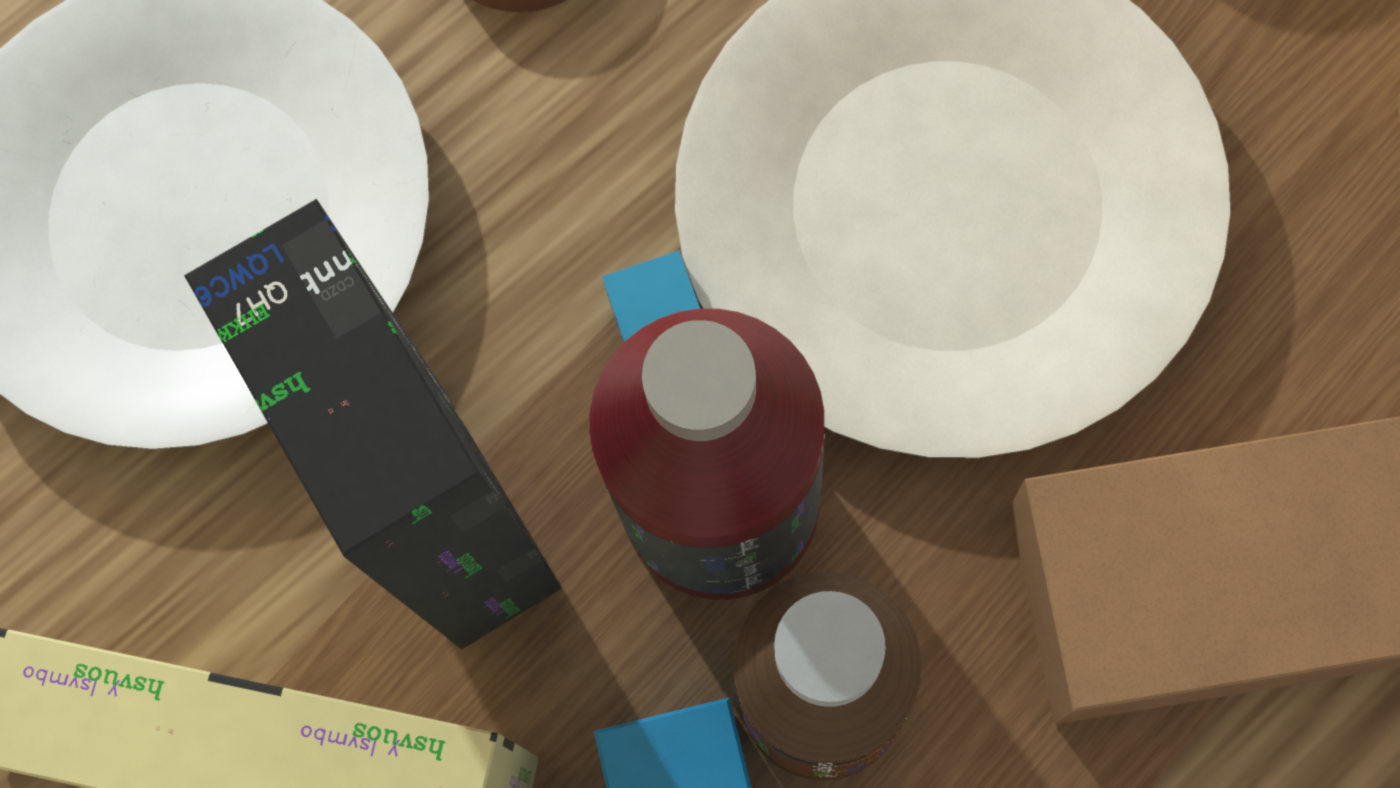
Say the depth of pixel [864, 234]. [mm] Roughly is fine.

About 701mm from the camera.

The bottle at [711, 450] is how far from the camera (mm)? Roughly is fine.

The camera is 537mm from the bottle at [711, 450].

Quick one: depth of pixel [1384, 323] (mm)? Roughly is fine.

About 688mm from the camera.

